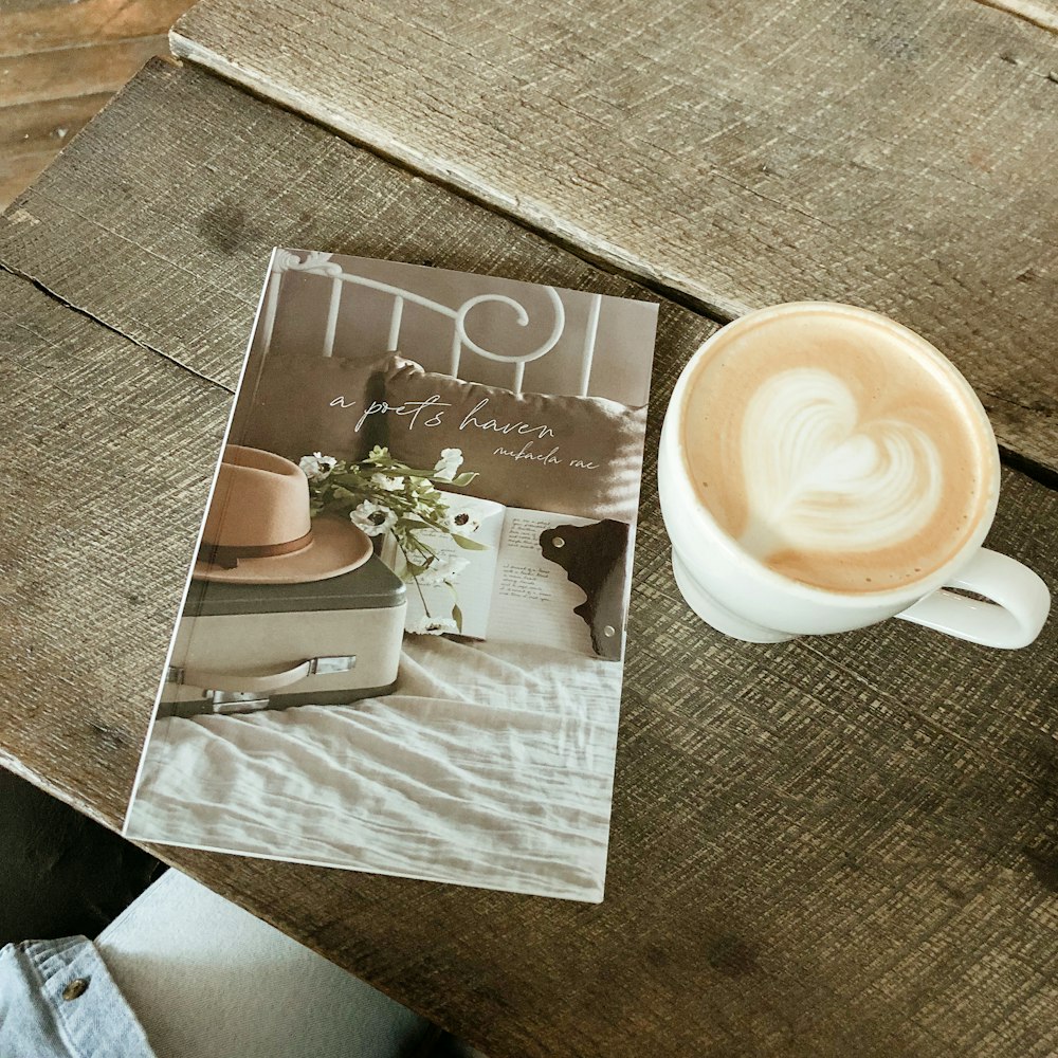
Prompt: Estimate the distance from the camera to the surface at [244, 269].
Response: Around 19.5 inches

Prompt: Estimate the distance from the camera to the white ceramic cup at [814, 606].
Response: Around 15.1 inches

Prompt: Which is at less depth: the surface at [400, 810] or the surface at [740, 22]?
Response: The surface at [400, 810]

